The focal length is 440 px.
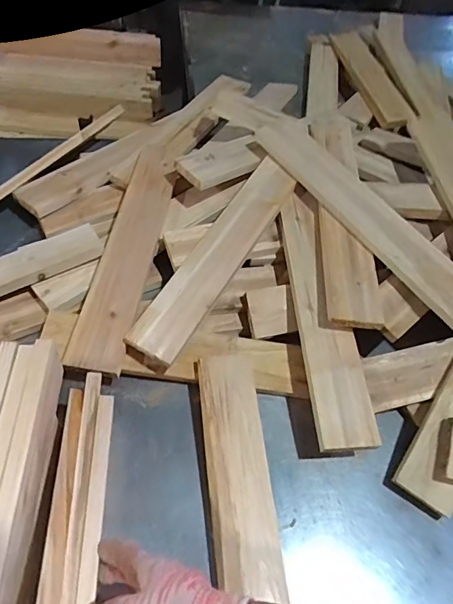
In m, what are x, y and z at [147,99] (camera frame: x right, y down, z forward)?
(-0.252, -0.647, 1.411)

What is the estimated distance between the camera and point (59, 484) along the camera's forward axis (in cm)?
45.5

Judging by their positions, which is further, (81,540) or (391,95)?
(391,95)

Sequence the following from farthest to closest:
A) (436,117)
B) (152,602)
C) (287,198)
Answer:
(436,117), (287,198), (152,602)

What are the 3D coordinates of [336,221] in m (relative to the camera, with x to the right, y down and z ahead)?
(0.191, -0.140, 0.768)

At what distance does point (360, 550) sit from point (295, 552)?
0.085 metres

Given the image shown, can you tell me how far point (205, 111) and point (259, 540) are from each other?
89.8 cm

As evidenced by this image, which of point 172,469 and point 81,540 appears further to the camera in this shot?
point 172,469

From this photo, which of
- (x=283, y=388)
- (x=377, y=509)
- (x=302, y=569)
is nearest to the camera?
(x=302, y=569)

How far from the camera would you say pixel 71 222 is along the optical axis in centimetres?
83.7

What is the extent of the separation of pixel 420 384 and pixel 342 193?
1.145ft

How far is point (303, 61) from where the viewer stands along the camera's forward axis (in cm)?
141.6

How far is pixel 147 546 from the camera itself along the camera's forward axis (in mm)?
551

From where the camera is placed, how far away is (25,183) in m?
0.853

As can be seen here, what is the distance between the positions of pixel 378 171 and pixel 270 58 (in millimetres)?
692

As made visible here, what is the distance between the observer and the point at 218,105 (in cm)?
102.3

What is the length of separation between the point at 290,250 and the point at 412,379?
284 mm

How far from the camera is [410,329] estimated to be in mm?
719

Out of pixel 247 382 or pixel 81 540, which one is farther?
pixel 247 382

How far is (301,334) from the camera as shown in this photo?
67.9cm

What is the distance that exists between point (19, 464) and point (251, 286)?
17.44 inches

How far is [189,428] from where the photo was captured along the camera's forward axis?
25.17 inches

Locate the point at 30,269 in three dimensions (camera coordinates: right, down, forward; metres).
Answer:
(-0.320, -0.054, 0.720)
